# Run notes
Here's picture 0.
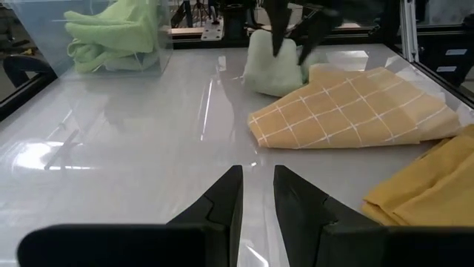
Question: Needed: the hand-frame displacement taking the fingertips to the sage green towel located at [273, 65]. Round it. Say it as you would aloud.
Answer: right by five centimetres, up by three centimetres and forward by thirty-one centimetres

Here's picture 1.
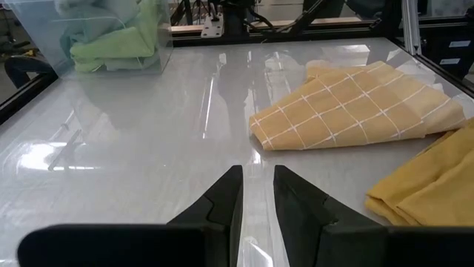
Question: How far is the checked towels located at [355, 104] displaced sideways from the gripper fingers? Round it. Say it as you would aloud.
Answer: right by thirteen centimetres

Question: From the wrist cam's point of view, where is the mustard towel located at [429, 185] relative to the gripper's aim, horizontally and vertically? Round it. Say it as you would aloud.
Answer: right by seventeen centimetres and down by seven centimetres

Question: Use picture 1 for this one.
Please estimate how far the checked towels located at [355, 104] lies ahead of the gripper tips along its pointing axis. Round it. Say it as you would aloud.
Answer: twenty centimetres

